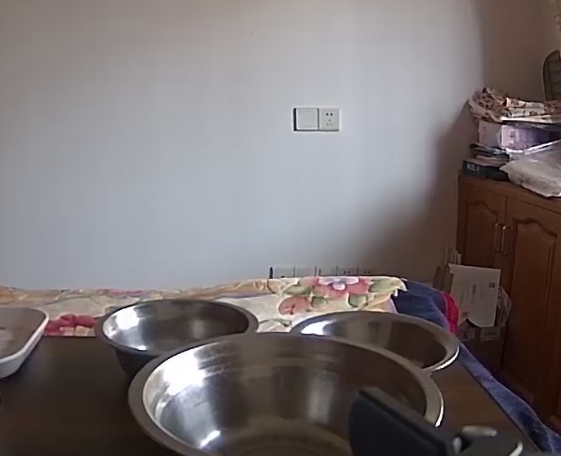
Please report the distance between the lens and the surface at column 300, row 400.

roughly 39 centimeters

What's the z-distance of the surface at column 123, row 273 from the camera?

roughly 222 centimeters

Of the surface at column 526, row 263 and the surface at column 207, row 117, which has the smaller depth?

the surface at column 526, row 263

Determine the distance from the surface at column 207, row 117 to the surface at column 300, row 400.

roughly 187 centimeters

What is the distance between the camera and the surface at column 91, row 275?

roughly 221 centimeters

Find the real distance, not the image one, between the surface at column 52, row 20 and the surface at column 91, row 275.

roughly 98 centimeters

